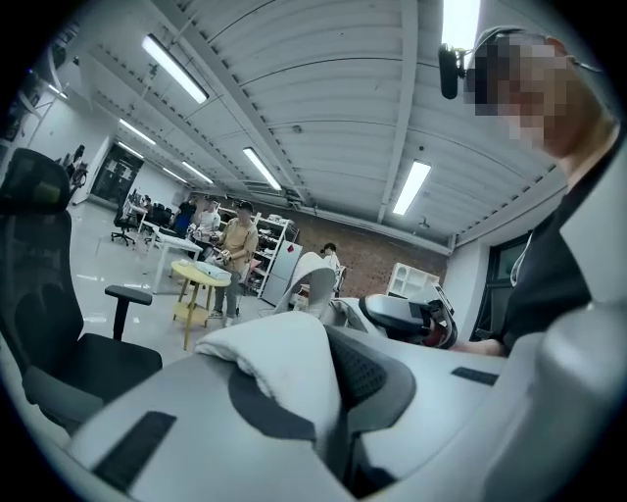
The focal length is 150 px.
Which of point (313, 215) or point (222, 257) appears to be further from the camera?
point (313, 215)

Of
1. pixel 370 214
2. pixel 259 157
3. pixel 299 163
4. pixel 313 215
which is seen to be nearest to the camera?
pixel 259 157

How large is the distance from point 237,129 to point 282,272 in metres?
3.117

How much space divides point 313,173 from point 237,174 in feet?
8.278

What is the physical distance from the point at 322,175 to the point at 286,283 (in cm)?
248.9

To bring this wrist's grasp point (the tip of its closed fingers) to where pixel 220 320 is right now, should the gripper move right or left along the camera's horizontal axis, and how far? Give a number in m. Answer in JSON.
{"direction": "left", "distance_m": 1.387}

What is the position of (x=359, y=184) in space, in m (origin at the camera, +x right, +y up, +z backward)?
(0.832, 1.315, -2.689)

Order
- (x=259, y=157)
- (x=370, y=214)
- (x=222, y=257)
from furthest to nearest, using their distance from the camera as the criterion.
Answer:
1. (x=370, y=214)
2. (x=259, y=157)
3. (x=222, y=257)

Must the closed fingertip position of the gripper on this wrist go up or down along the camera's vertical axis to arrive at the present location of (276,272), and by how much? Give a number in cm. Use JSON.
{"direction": "down", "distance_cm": 42.3}

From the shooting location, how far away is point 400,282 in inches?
116.26

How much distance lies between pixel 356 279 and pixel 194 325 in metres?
3.260

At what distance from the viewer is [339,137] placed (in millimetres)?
1776

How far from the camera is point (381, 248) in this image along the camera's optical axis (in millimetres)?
3493

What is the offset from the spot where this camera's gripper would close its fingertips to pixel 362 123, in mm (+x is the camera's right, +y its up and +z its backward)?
(554, 1614, -1303)

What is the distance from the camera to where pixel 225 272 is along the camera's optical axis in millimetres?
1456

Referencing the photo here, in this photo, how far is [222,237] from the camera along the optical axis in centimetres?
177.6

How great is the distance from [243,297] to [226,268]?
158.9 cm

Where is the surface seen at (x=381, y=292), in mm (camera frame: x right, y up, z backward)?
(1548, -964, -3297)

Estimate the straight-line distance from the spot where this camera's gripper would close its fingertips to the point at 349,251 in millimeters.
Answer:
3701

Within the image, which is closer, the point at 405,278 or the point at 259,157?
the point at 259,157

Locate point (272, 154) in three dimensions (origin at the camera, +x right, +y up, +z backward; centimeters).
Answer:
(-77.4, 174.3, -230.9)

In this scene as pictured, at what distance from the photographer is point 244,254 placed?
1.718m

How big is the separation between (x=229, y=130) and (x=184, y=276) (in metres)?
2.876

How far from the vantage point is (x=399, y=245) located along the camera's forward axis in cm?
337.9

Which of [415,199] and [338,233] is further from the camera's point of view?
[338,233]

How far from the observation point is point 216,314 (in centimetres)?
180.1

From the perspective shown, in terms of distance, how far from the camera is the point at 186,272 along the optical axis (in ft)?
3.461
